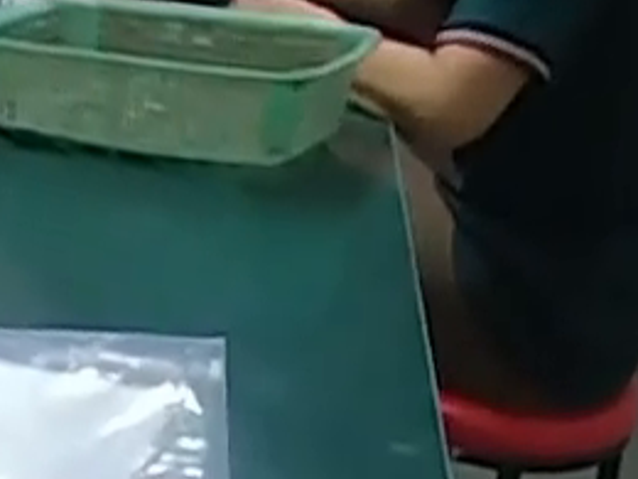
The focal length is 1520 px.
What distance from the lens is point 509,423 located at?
4.919 ft

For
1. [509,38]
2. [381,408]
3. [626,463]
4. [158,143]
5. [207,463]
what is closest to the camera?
[207,463]

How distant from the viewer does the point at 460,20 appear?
1.157 metres

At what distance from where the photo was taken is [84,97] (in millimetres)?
1083

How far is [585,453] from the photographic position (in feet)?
5.029

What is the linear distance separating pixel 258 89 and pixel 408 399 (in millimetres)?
441

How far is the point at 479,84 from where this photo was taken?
124.8cm

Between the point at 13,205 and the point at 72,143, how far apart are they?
71mm

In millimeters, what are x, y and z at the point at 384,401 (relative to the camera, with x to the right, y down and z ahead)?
(30, 76, 714)

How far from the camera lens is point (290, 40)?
44.89 inches

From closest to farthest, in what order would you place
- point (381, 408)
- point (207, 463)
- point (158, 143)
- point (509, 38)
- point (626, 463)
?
point (207, 463) → point (381, 408) → point (158, 143) → point (509, 38) → point (626, 463)

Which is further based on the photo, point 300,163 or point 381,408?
point 300,163

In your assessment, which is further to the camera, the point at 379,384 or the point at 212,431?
the point at 379,384

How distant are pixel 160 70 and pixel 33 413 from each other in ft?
1.579

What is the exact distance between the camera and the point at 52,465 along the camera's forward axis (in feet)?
2.074

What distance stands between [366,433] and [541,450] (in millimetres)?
850

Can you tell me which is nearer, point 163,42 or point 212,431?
point 212,431

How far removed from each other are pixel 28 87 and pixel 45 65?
0.068ft

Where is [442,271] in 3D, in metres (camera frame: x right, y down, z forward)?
(0.122, 0.032, 1.521)

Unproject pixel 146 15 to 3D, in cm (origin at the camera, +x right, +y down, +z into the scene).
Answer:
(-13.5, -17.5, 119.0)

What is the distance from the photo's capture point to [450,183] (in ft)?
4.575

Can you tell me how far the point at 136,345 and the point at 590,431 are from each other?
86.7cm

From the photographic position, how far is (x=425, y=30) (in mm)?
1256
